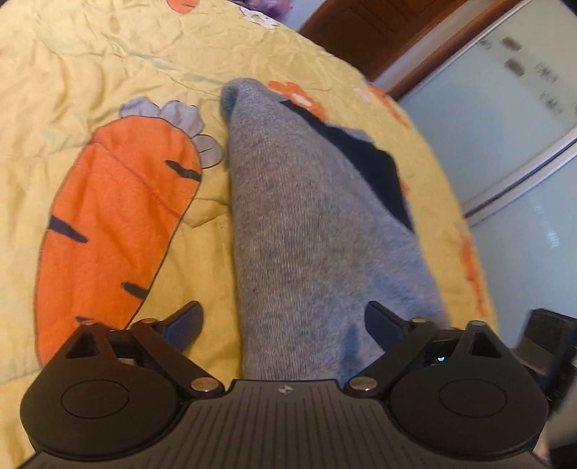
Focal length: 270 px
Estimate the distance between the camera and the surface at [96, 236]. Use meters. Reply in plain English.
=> Looks like 0.136 meters.
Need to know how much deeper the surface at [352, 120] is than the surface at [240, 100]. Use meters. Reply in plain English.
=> Looks like 0.213 meters.
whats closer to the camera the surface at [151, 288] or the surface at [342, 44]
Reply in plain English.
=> I'd say the surface at [151, 288].
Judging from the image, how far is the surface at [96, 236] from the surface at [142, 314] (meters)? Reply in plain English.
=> They're about 0.054 meters apart.
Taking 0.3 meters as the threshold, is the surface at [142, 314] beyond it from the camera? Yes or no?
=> No.
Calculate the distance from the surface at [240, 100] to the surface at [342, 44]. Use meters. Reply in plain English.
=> Roughly 2.239 meters in a straight line.
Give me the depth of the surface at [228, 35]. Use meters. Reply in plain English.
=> It's about 0.352 meters away.
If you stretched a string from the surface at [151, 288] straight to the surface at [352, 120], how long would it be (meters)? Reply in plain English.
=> Just about 0.432 meters.
